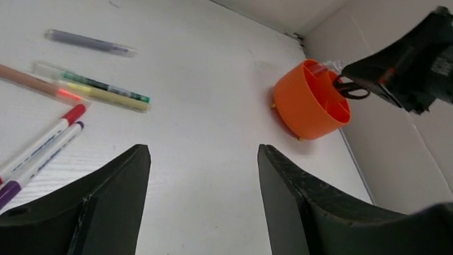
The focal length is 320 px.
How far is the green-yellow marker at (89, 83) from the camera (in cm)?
37.0
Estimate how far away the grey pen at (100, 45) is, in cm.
42.1
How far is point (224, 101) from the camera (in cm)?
55.1
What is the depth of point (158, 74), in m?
0.48
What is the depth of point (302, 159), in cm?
62.3
